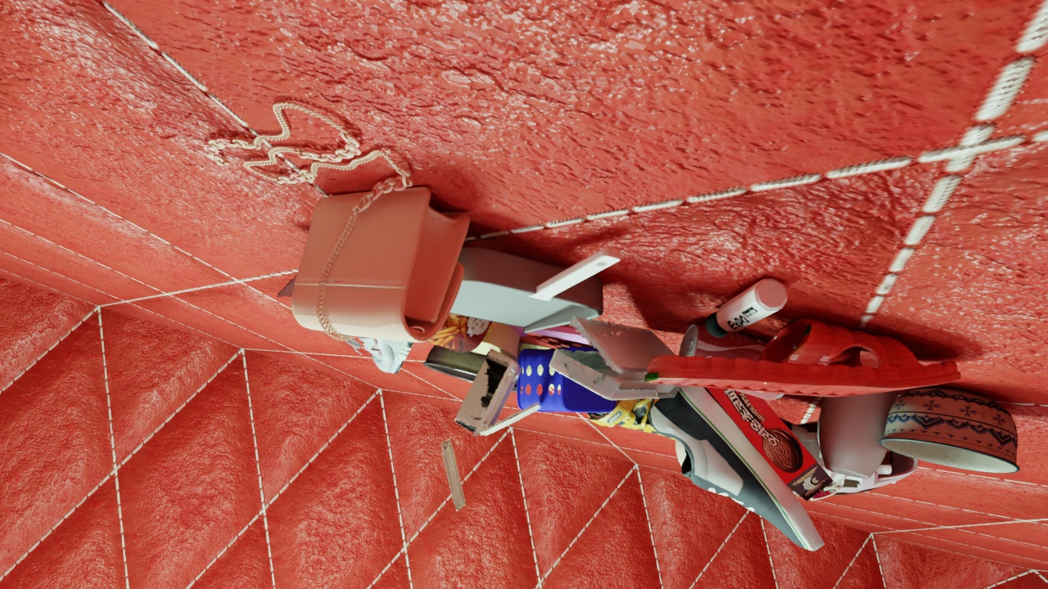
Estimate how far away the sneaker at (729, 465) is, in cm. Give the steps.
Opposite edges: (651, 426), (814, 525)
Real span across the line of sight ≈ 20.4 cm
Span in pixels = √((814 - 651)² + (525 - 426)²) = 191 px
Focal length ≈ 750 px
Depth = focal length · real span / span in pixels = 750 · 20.4 / 191 = 80.1 cm
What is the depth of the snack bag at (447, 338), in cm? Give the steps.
Opposite edges: (278, 293), (485, 338)
Real span across the line of sight ≈ 23.1 cm
Span in pixels = √((485 - 278)² + (338 - 293)²) = 212 px
Depth = focal length · real span / span in pixels = 750 · 23.1 / 212 = 81.7 cm
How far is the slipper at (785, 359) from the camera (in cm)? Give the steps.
Opposite edges: (649, 363), (956, 363)
Real span across the line of sight ≈ 25.5 cm
Span in pixels = 956 - 649 = 307 px
Depth = focal length · real span / span in pixels = 750 · 25.5 / 307 = 62.3 cm
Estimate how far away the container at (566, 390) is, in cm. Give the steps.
Opposite edges: (517, 399), (616, 401)
Real span across the line of sight ≈ 12.9 cm
Span in pixels = √((616 - 517)² + (401 - 399)²) = 99 px
Depth = focal length · real span / span in pixels = 750 · 12.9 / 99 = 97.7 cm
